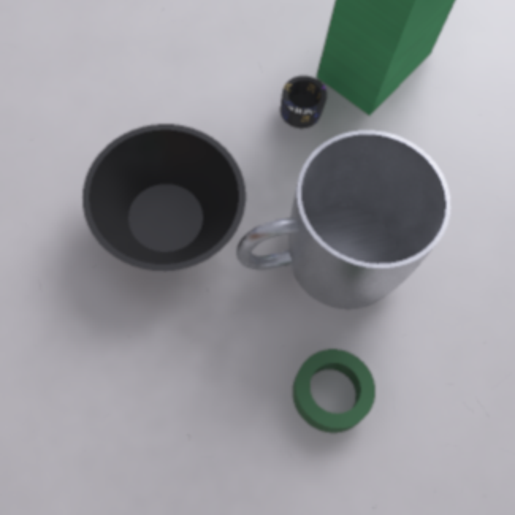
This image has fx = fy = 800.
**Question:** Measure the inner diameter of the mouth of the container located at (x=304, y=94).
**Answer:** roughly 0.025 m

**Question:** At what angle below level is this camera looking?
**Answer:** roughly 68°

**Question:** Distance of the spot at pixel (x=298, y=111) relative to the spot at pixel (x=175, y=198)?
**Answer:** roughly 0.111 m

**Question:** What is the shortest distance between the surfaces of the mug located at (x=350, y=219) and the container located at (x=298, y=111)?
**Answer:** roughly 0.063 m

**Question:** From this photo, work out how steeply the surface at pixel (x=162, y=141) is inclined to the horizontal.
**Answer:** roughly 60°

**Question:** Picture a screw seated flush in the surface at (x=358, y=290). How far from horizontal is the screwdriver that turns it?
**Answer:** roughly 3°

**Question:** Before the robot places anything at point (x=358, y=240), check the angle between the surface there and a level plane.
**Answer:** roughly 0°

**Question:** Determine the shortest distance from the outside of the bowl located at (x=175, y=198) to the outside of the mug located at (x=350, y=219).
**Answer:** roughly 0.009 m

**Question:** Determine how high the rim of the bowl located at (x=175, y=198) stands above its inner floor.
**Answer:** roughly 0.037 m

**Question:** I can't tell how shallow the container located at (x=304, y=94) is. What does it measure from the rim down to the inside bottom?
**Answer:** roughly 0.018 m

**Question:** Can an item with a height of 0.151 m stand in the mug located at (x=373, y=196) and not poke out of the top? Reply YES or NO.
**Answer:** NO

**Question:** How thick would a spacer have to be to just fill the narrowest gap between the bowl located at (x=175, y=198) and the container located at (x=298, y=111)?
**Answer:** roughly 0.070 m

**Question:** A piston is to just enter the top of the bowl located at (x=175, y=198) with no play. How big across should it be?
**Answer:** roughly 0.100 m

